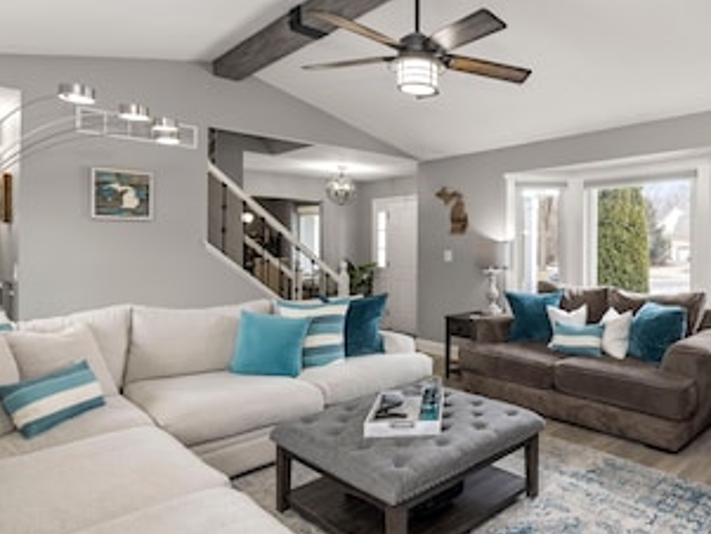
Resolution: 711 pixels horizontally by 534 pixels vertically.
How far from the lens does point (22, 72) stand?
4177 millimetres

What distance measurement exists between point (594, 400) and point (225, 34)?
3.67 m

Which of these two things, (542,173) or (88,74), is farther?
(542,173)

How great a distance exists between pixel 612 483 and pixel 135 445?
7.44 feet

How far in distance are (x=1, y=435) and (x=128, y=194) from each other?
2497 mm

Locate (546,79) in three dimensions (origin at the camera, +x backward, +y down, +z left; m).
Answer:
(-3.94, -1.42, -1.48)

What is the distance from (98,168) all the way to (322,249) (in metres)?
4.61

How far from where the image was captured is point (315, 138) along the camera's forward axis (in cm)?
553

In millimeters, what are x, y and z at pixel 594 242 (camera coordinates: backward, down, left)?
(-5084, -244, -2374)

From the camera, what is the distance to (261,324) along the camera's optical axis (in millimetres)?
3443

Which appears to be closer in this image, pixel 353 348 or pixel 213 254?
pixel 353 348

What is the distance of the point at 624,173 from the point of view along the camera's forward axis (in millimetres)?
4726

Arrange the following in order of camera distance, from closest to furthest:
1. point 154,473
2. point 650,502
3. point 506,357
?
point 154,473 → point 650,502 → point 506,357

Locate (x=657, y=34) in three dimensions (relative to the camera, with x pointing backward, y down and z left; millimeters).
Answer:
(-3079, -1412, -1853)

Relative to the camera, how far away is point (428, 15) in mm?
3508

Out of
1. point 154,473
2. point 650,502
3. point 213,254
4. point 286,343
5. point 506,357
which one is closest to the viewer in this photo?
point 154,473

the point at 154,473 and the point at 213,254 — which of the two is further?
the point at 213,254

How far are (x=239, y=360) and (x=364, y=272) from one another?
14.8 feet

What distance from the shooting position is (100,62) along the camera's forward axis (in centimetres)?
441

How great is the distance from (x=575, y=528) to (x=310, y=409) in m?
1.48

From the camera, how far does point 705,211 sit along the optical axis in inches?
161

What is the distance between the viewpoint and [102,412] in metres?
2.66

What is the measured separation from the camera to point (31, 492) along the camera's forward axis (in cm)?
190
